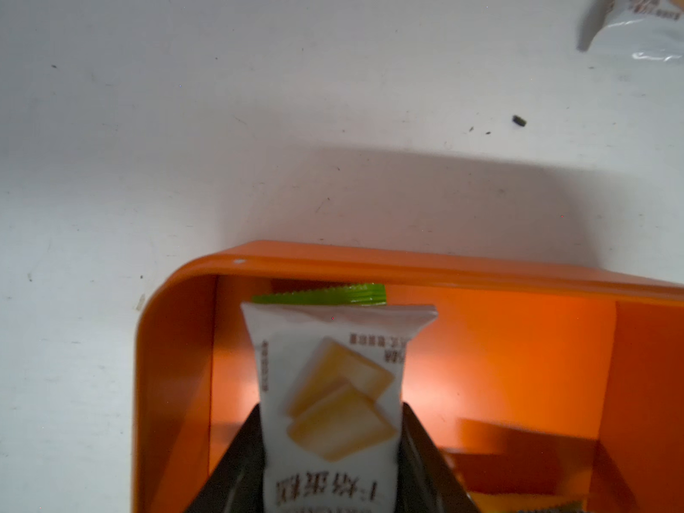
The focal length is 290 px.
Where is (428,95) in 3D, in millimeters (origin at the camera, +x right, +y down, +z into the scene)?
(37, -64, 122)

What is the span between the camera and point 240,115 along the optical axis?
0.395 ft

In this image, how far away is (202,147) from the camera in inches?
4.78

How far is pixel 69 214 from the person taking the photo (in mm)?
122

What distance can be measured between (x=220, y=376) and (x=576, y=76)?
19.7 cm

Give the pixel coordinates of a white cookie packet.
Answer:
[326, 364]

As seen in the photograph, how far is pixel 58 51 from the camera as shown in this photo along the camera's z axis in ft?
0.377

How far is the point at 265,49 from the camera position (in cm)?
11.8

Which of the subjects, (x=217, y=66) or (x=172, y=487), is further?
(x=217, y=66)

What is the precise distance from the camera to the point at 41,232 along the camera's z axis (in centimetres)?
12.2

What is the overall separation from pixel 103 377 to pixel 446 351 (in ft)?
0.525

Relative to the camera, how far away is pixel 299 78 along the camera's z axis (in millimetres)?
120

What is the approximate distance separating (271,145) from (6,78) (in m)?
0.115

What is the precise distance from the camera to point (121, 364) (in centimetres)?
13.1

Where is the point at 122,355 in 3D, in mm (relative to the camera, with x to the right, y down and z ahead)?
(-101, 43, 130)

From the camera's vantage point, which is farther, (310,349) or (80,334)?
(80,334)

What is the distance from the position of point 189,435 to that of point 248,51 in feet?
0.479

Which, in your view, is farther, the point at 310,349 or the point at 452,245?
the point at 452,245
